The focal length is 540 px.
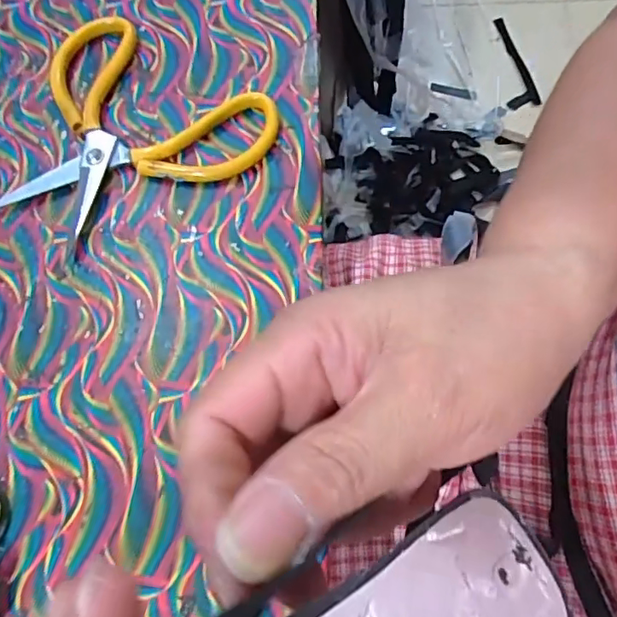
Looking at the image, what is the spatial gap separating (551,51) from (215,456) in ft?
4.641

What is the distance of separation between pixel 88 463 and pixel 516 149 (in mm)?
1101

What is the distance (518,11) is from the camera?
51.98 inches

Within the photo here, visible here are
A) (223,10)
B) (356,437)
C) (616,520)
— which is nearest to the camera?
(356,437)

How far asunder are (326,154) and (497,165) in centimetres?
36.6

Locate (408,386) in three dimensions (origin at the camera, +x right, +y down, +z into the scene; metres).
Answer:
(0.024, 0.019, 0.130)

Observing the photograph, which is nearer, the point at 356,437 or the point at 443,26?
the point at 356,437

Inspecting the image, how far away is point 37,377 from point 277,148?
0.207 metres

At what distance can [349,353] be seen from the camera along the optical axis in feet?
0.471

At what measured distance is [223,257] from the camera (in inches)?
13.17

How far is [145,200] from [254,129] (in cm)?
8.8

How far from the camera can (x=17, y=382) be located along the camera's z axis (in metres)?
0.311

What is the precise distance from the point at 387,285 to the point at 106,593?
0.100 m

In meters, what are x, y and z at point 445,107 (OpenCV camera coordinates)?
(0.304, -0.444, 1.193)

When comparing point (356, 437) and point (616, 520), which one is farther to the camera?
point (616, 520)

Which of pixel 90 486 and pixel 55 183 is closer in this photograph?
pixel 90 486

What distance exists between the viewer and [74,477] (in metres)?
0.291

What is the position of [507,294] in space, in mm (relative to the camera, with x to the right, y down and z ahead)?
(56, -4, 151)

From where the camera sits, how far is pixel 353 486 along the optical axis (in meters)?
0.120

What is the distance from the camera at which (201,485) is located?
0.122 m

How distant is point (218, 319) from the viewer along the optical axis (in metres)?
0.320

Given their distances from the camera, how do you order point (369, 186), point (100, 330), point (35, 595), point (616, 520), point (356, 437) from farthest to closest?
point (369, 186)
point (100, 330)
point (35, 595)
point (616, 520)
point (356, 437)

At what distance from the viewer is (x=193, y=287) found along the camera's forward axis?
32.8 cm
